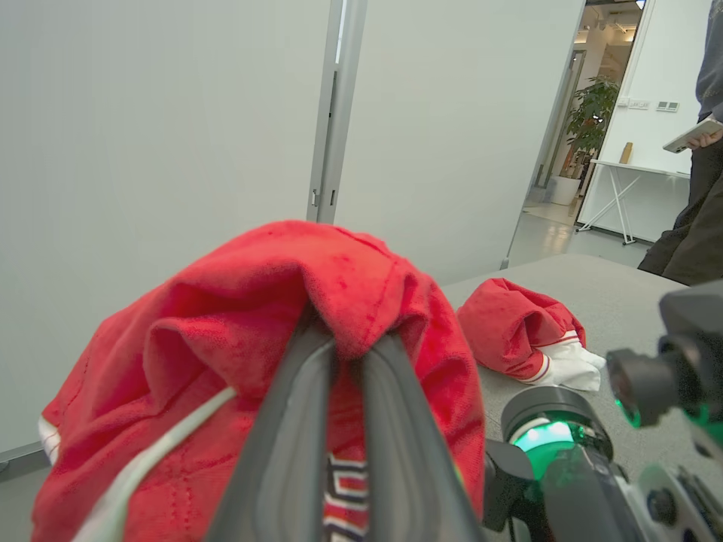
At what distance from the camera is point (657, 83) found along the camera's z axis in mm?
3279

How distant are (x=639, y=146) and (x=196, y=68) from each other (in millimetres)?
4155

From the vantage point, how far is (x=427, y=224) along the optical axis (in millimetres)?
1085

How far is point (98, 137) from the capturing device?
466 mm

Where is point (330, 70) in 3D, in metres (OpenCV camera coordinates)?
(-0.056, -0.385, 0.683)

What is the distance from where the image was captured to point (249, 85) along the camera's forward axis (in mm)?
585

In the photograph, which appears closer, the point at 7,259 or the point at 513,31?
the point at 7,259

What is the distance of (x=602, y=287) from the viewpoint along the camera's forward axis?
2.939ft

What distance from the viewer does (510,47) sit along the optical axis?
1.04 meters

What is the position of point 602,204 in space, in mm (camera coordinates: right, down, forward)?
(2416, -673, 3782)

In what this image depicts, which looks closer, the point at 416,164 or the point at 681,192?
the point at 416,164

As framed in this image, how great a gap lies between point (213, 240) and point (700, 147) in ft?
5.25

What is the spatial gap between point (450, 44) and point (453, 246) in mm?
590

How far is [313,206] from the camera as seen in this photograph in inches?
30.53

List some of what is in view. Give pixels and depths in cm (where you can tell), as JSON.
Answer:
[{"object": "white table", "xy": [619, 206], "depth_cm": 368.9}, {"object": "potted plant", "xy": [588, 114]}]

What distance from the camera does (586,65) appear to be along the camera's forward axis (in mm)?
4281

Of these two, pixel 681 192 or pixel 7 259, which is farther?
pixel 681 192

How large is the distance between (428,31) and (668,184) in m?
3.69
